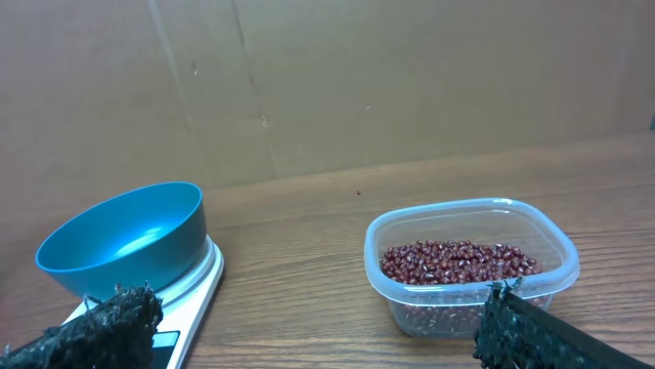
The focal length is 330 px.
Input: Would the white scale at (187, 295) remain out ahead of the end effector after it moves 80 millimeters forward?
Output: yes
Input: Gripper needs to go left or right to reach the white scale at (187, 295)?
Output: left
